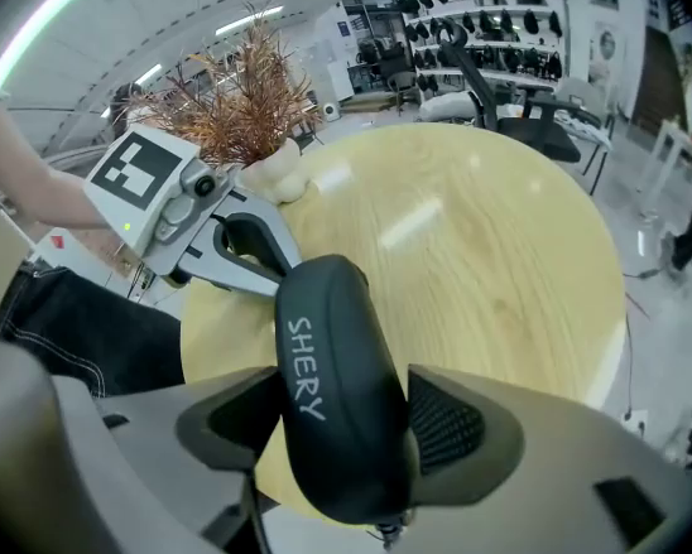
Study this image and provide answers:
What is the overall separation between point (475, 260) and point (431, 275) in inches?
1.63

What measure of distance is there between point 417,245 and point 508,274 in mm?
82

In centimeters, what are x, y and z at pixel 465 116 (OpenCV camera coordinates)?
(136.4, -180.0, 155.1)

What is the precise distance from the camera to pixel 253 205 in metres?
0.15

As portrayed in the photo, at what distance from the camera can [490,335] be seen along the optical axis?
0.370ft

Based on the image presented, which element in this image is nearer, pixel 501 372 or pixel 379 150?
pixel 501 372

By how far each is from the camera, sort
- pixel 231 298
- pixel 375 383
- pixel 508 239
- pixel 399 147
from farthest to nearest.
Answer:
pixel 399 147, pixel 231 298, pixel 508 239, pixel 375 383

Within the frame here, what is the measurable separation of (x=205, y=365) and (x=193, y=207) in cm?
17.0

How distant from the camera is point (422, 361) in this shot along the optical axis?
0.12 meters

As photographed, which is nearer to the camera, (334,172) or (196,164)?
(196,164)

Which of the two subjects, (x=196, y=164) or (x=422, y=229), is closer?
(x=196, y=164)

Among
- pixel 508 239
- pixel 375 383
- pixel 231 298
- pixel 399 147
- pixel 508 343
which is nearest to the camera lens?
pixel 375 383

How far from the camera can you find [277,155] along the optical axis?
0.730 feet

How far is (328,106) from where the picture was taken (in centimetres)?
324.3

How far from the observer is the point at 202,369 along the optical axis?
0.572 feet

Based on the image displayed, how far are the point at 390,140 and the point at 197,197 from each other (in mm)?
335

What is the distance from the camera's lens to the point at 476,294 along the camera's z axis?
130mm

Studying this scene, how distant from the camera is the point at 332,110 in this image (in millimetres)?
3307

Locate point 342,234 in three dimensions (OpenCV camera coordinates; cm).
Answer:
(-0.3, -4.8, 21.1)

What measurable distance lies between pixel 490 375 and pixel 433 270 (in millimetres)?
90

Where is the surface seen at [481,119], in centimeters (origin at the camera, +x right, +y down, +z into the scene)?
(77.1, -87.9, 74.4)

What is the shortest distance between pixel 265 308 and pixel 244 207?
0.339 ft

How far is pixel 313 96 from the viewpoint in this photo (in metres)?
3.17
